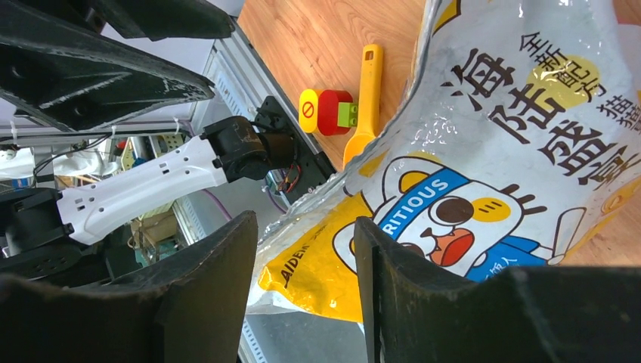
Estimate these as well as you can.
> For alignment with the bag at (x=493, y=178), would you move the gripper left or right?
right
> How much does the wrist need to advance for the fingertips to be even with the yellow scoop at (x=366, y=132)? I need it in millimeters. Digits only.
218
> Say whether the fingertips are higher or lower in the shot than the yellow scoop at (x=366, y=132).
lower
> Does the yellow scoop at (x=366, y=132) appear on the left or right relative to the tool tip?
right
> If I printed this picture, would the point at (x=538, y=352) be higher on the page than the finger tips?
no
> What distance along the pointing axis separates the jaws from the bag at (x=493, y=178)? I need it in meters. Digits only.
0.03
